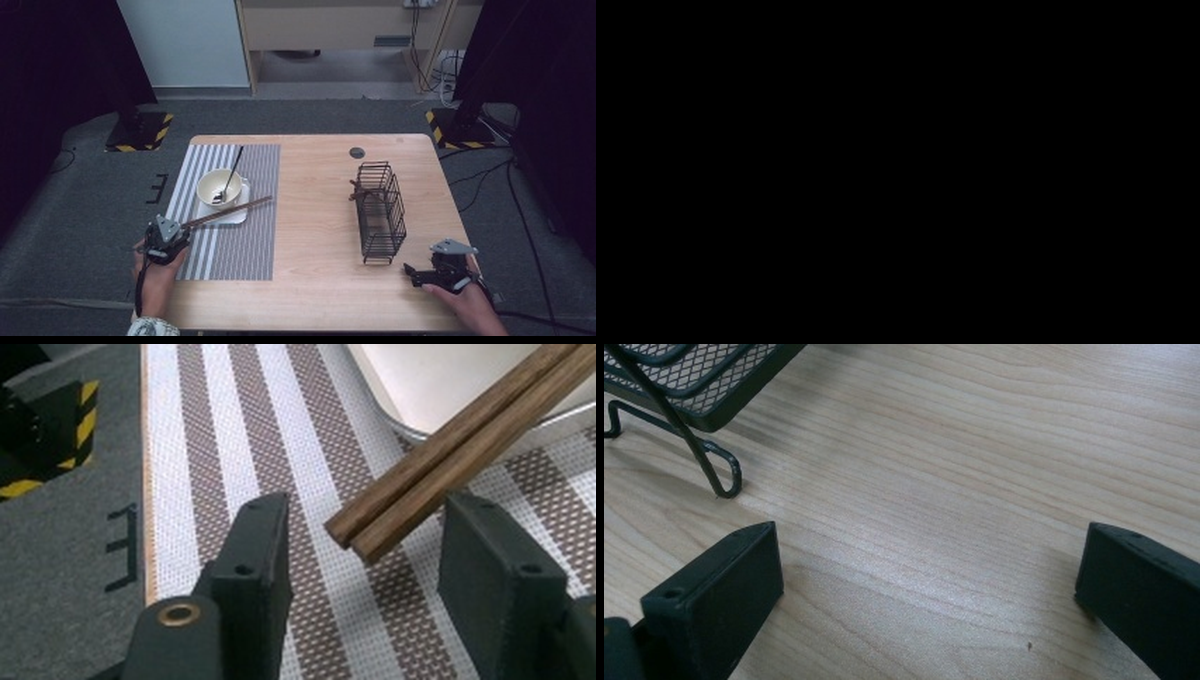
the depth at the white square tray at (426, 358)?
Approximately 15.9 centimeters

How far would I have to move to get from the white square tray at (426, 358) to the point at (185, 354) in a straight line?
Approximately 10.3 centimeters

Based on this photo, what's the distance between the point at (25, 424) and the point at (526, 669)?
Approximately 135.7 centimeters

The point at (187, 488) nearer to the lens than the point at (526, 669)?
No

Looking at this photo, what's the depth of the point at (323, 375)?
Approximately 17.4 centimeters

